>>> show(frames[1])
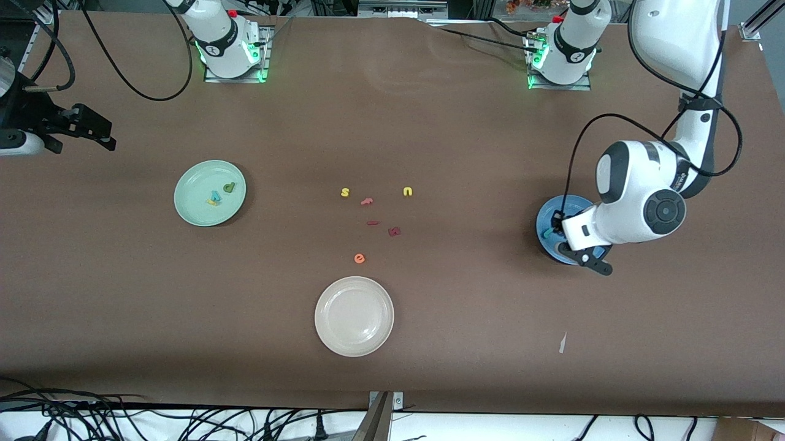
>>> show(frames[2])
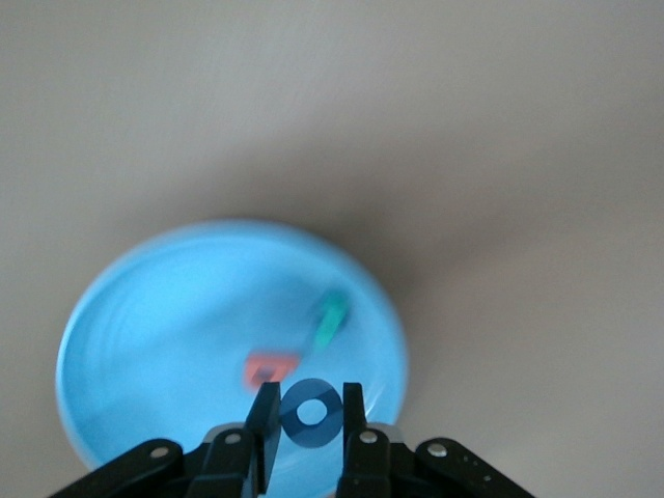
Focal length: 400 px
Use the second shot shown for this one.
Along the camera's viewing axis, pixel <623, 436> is 12.5 in out.
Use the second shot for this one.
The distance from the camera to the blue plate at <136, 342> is 9.3 in.
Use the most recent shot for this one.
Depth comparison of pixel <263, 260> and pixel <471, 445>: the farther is pixel <471, 445>.
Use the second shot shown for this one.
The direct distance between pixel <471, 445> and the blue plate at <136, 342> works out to 9.7 in.
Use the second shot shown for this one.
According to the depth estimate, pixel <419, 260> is 10.0 in from the camera.
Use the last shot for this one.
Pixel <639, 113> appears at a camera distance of 9.7 in.
